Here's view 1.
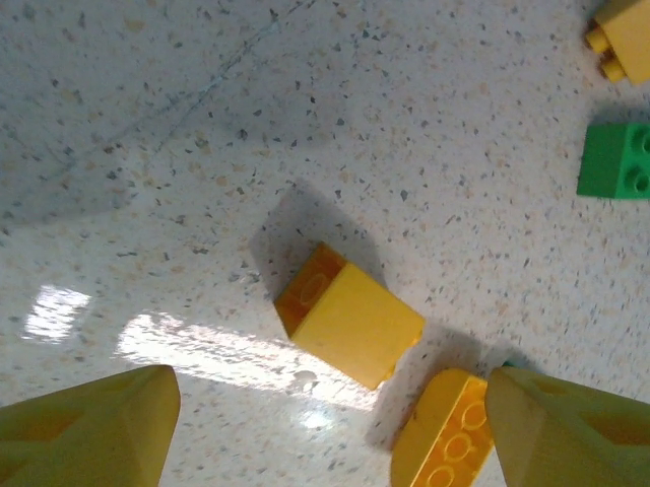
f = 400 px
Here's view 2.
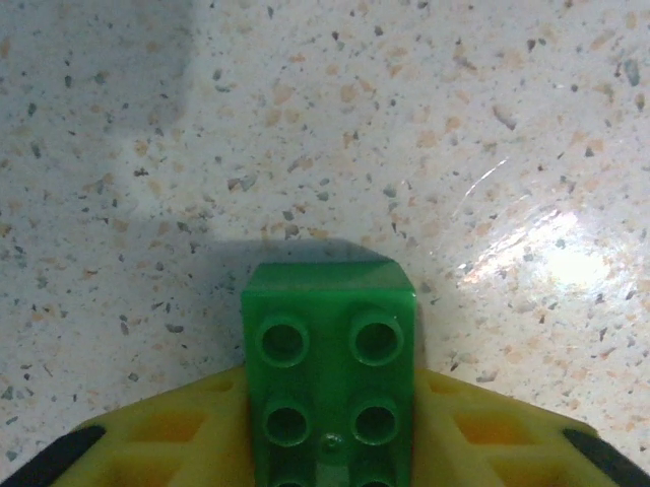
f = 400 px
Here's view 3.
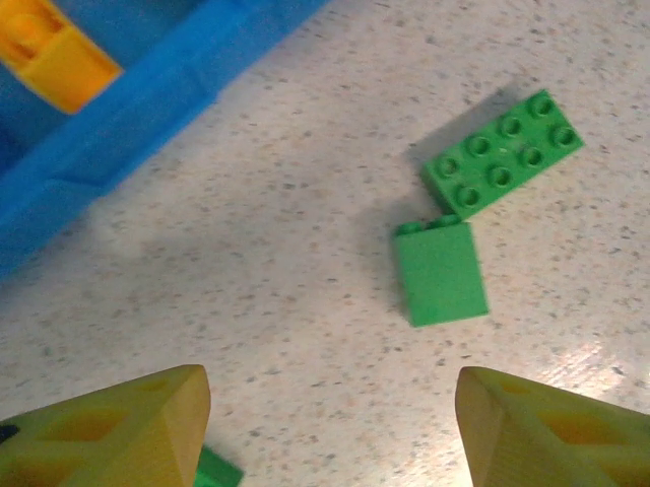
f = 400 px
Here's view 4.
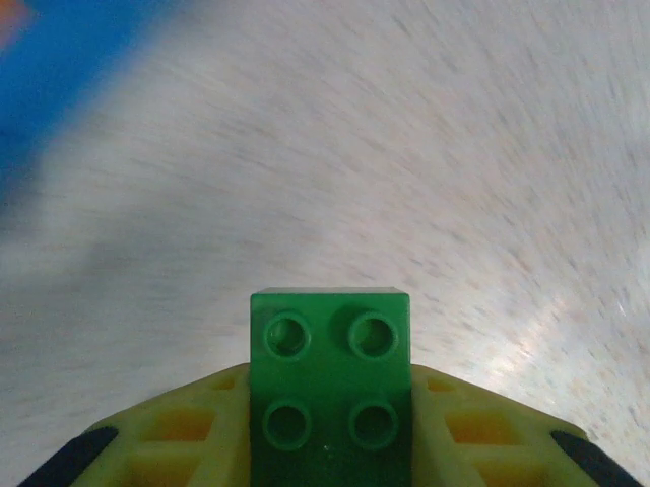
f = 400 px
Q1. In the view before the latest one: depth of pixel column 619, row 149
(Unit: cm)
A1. approximately 19 cm

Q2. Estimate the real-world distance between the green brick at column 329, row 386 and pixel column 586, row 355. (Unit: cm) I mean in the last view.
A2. approximately 17 cm

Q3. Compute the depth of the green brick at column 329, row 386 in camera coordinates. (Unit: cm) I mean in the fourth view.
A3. approximately 8 cm

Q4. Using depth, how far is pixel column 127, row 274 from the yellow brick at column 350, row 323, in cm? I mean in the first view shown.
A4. approximately 8 cm

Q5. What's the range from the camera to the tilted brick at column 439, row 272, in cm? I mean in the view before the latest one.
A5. approximately 16 cm

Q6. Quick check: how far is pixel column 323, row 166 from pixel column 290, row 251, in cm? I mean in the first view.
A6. approximately 3 cm

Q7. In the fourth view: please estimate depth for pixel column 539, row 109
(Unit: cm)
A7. approximately 19 cm

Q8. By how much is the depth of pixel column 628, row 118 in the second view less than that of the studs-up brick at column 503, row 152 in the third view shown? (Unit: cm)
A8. 9 cm

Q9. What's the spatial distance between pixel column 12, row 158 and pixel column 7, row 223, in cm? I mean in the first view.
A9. approximately 2 cm

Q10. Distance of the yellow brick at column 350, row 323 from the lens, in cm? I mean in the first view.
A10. approximately 13 cm

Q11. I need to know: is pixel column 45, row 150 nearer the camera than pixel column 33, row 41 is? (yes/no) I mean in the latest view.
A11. no

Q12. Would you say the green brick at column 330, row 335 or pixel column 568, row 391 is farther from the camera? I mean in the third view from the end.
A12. pixel column 568, row 391

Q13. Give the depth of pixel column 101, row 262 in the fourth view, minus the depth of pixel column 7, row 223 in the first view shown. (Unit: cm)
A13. 6 cm

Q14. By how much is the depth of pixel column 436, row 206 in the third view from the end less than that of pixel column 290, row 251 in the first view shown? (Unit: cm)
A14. 7 cm

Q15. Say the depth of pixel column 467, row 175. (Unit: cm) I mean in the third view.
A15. approximately 17 cm

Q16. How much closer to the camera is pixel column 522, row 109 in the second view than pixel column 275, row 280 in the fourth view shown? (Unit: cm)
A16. 11 cm

